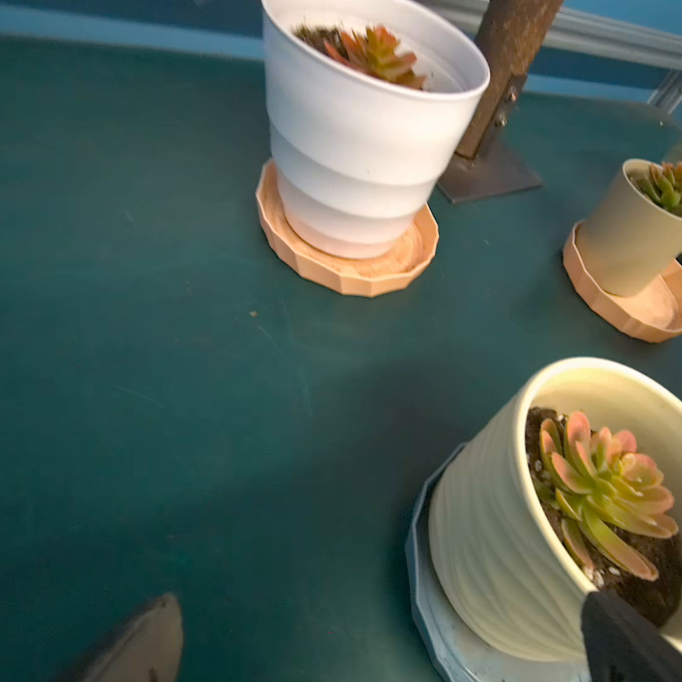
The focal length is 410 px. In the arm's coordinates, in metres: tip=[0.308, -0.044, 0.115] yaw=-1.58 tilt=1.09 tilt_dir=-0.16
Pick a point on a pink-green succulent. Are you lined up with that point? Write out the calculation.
Pink-green succulent: at (600, 495)
Where the gripper would land if lowered straight down: (315, 618)
Gap right in the image ≈ 0.095 m
Gap up in the image ≈ 0.034 m
Image right, in the arm's axes = (cos(yaw), sin(yaw)) = (cos(-1.58), sin(-1.58)) = (-0.009, -1.000)
Image up, in the arm's axes = (-sin(yaw), cos(yaw)) = (1.000, -0.009)
Move = gap right × image right + gap up × image up = 0.095 × (-0.009, -1.000) + 0.034 × (1.000, -0.009) = (0.033, -0.095) m
New position = tip + move = (0.308, -0.044) + (0.033, -0.095) = (0.341, -0.139) m
Distance to move = √(0.033² + (-0.095)²) = 0.101 m
Lined up (within 0.02 m)? 0.101 ≥ 0.02, so no
